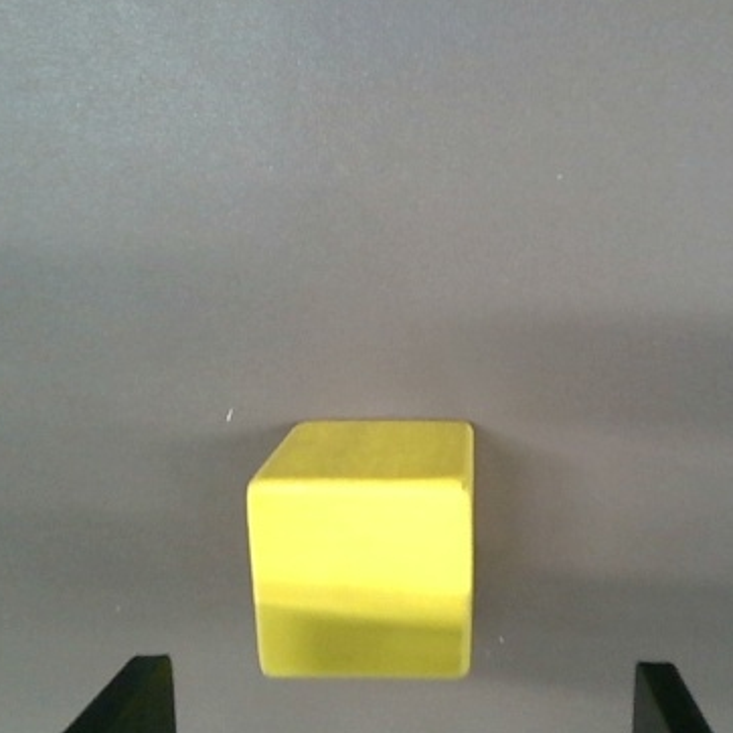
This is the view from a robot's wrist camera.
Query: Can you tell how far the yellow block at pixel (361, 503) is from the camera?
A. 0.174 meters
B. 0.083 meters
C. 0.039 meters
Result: A
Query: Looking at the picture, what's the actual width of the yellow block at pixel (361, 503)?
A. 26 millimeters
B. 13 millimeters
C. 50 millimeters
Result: C
